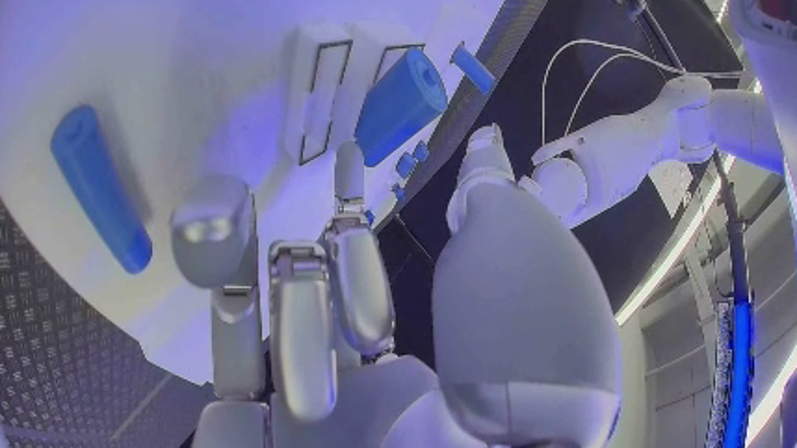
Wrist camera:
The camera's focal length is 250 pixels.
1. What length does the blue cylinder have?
51 mm
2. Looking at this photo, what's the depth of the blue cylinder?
113 mm
